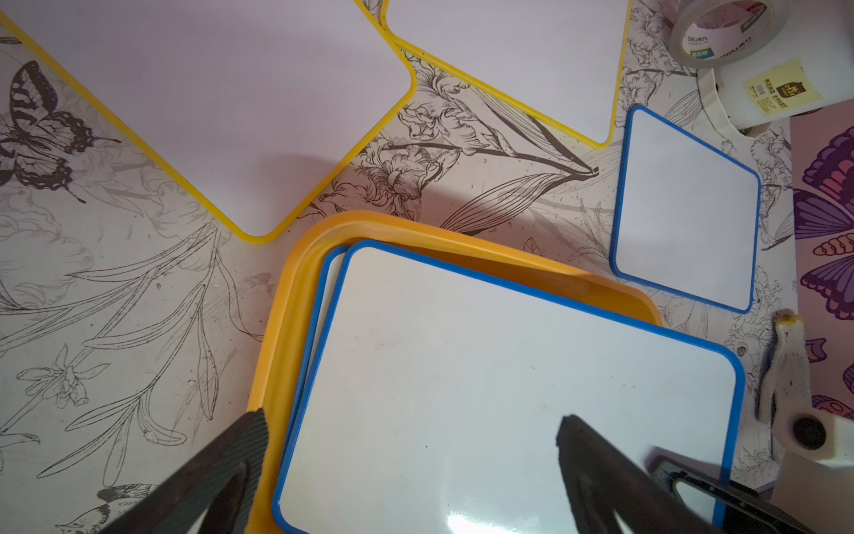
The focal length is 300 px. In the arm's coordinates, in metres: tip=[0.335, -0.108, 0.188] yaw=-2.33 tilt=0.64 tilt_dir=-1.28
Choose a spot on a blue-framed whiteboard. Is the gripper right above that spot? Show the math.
Blue-framed whiteboard: pixel (462, 369)
Spot straight below the gripper: (354, 353)
Gap right in the image ≈ 0.075 m
Gap up in the image ≈ -0.013 m
Image right, in the arm's axes = (cos(yaw), sin(yaw)) = (cos(-2.33), sin(-2.33)) = (-0.688, -0.725)
Image up, in the arm's axes = (-sin(yaw), cos(yaw)) = (0.725, -0.688)
Move = gap right · image right + gap up · image up = 0.075 · (-0.688, -0.725) + (-0.013) · (0.725, -0.688) = (-0.061, -0.045) m
Target = tip + move = (0.335, -0.108) + (-0.061, -0.045) = (0.274, -0.153) m
Length of the move = √((-0.061)² + (-0.045)²) = 0.076 m
Lined up (within 0.02 m)? 0.076 ≥ 0.02, so no
